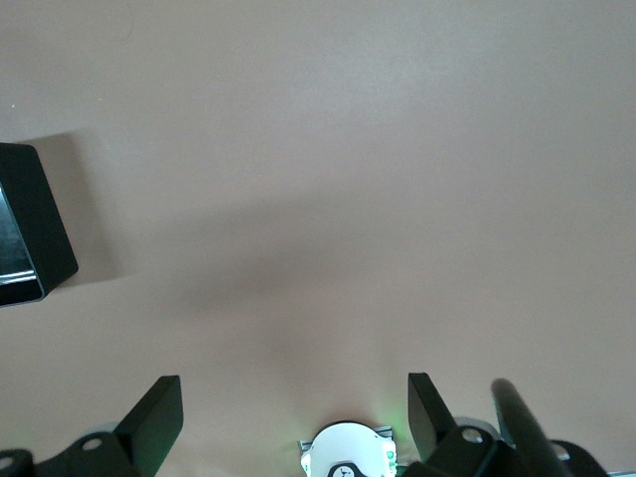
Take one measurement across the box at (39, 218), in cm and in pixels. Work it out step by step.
Real span ≈ 22.1 cm
Opposite edges: (39, 158), (39, 299)
Apparent span = 299 - 158 = 141 px
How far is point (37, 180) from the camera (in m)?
0.59
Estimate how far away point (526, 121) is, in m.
0.58
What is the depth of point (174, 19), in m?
0.56
